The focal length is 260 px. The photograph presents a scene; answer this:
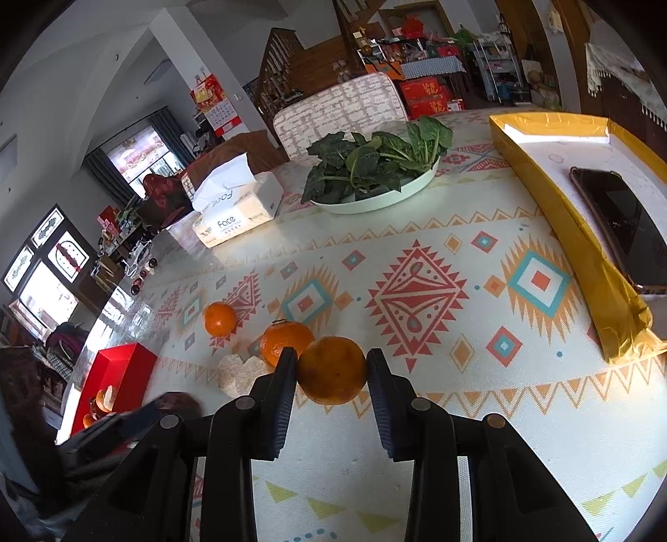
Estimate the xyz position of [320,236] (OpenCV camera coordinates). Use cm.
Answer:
(-1.4, -3.8, 27.7)

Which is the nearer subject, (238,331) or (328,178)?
(238,331)

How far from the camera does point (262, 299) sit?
0.24 meters

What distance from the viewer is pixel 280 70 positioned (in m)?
3.05

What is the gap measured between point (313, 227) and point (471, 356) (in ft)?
0.73

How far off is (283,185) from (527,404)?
47.7 centimetres

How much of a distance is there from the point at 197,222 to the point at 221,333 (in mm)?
238

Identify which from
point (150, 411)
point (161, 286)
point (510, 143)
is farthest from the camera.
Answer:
point (161, 286)

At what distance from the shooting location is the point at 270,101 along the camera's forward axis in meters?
2.87

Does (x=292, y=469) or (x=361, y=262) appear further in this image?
(x=361, y=262)

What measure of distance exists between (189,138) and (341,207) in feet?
24.78

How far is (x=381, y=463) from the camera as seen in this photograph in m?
0.10

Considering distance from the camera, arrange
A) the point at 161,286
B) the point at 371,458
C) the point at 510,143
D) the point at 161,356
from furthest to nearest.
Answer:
the point at 161,286, the point at 161,356, the point at 510,143, the point at 371,458

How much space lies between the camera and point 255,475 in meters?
0.12

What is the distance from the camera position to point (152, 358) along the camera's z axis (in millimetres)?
255

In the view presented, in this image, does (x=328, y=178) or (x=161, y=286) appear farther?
(x=161, y=286)

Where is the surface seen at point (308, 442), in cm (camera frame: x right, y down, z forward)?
(-1.5, 10.2, 12.7)

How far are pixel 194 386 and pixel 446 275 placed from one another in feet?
0.79

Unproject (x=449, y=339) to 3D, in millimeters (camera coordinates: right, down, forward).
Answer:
(69, 40, 138)

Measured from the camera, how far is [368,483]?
0.10 m

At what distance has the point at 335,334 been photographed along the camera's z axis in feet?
0.58

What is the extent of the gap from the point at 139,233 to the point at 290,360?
4260 mm

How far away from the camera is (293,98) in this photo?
3034mm
